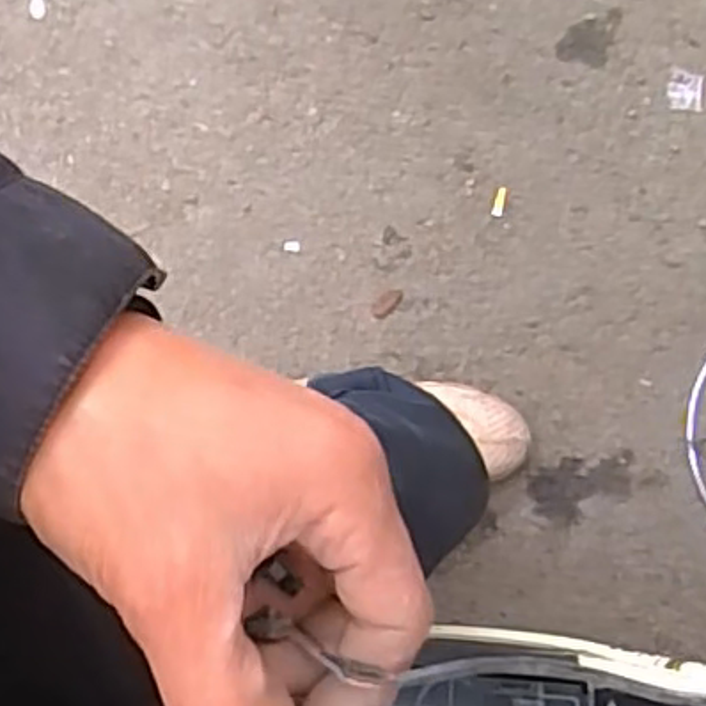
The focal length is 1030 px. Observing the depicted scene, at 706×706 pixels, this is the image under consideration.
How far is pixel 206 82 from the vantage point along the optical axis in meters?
1.36

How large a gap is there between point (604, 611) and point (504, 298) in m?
0.39

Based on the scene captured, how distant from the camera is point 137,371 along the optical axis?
0.25m

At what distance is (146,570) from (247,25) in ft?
4.13

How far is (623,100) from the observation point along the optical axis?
4.528 ft

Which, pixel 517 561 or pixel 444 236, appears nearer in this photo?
pixel 517 561

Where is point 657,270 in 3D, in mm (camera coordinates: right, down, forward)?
(382, -103, 1312)

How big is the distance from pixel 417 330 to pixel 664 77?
0.49 metres

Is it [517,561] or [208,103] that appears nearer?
[517,561]

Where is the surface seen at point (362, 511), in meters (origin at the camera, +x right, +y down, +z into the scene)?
(0.002, 0.039, 0.252)

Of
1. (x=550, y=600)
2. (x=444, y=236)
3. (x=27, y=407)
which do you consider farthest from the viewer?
(x=444, y=236)

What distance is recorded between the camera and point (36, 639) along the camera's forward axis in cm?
36.2

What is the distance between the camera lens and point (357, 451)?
0.827 ft

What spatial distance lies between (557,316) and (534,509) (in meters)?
0.24

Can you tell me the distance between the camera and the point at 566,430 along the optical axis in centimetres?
124.4

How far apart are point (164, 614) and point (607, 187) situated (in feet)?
3.94

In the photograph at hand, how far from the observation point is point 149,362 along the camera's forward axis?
0.25 metres

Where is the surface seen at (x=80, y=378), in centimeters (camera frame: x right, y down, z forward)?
(-6.4, 0.6, 24.0)

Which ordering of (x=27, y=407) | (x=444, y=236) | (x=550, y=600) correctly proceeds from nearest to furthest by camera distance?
(x=27, y=407) → (x=550, y=600) → (x=444, y=236)

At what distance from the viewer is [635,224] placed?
1329 mm

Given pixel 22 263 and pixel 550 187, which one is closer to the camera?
pixel 22 263

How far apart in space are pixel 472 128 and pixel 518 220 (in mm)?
140

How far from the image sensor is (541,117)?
1362mm
